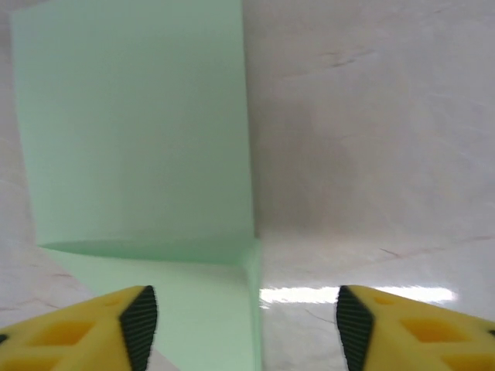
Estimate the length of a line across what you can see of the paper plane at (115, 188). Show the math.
Actual span ~ 10.1 cm
Edges: (29, 195), (251, 177)
Apparent span = sqrt((251 - 29)**2 + (195 - 177)**2) = 223 px
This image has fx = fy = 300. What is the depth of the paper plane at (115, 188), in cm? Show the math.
Distance = focal length * actual span / apparent span = 300 * 10.1 / 223 = 13.6 cm
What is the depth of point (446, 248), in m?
0.12
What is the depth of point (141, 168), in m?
0.13
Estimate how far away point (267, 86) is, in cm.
11.7
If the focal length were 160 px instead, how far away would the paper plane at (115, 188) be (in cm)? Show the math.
Distance = focal length * actual span / apparent span = 160 * 10.1 / 223 = 7.2 cm
